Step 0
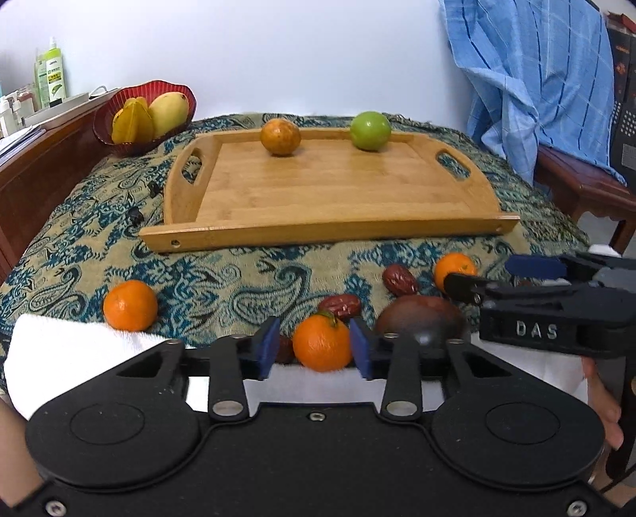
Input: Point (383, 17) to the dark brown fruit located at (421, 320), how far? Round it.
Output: About 0.77 m
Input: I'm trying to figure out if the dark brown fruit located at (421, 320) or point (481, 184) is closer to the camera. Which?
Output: The dark brown fruit located at (421, 320)
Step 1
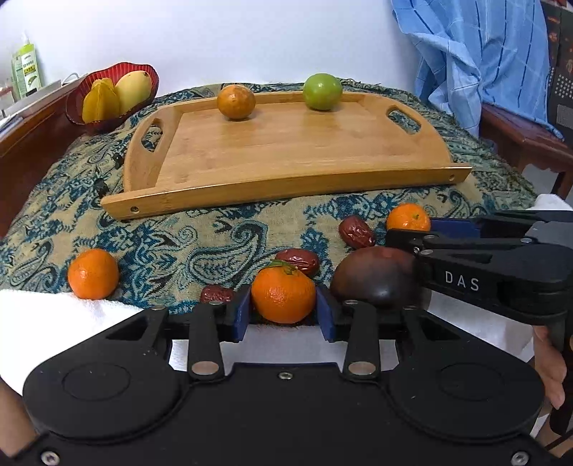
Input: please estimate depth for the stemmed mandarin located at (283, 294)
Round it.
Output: About 0.14 m
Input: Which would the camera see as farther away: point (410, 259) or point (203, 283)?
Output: Point (203, 283)
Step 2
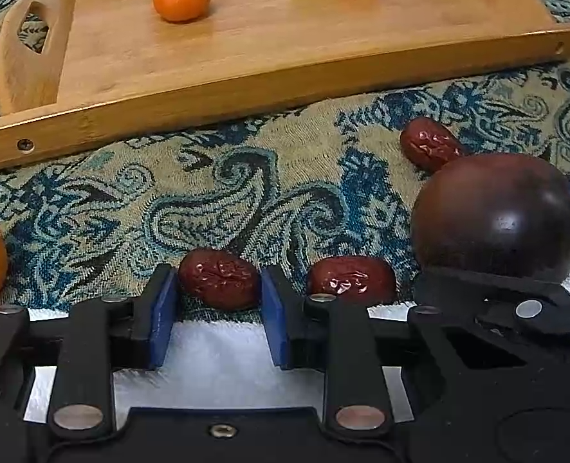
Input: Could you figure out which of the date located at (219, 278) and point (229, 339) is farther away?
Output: The date located at (219, 278)
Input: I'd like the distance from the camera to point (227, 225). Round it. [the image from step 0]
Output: About 0.23 m
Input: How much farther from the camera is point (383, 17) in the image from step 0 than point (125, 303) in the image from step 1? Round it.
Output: 0.41 m
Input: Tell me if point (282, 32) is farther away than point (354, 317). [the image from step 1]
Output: Yep
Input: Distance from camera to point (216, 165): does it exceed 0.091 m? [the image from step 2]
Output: Yep
